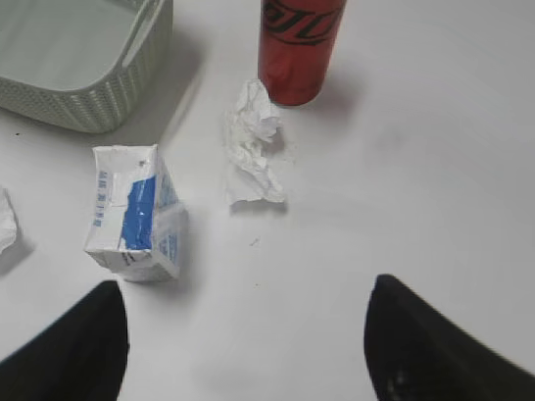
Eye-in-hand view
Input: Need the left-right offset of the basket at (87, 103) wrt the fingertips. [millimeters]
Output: Left 103 mm.
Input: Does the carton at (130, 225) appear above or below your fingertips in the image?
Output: Above.
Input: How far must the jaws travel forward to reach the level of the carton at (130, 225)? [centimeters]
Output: About 14.2 cm.
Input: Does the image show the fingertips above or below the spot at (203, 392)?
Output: Above.
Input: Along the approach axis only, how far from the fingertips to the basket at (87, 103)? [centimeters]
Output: About 22.4 cm.
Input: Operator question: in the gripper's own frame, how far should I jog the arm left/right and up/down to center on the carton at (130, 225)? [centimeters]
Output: Left 6.3 cm / down 4.1 cm.
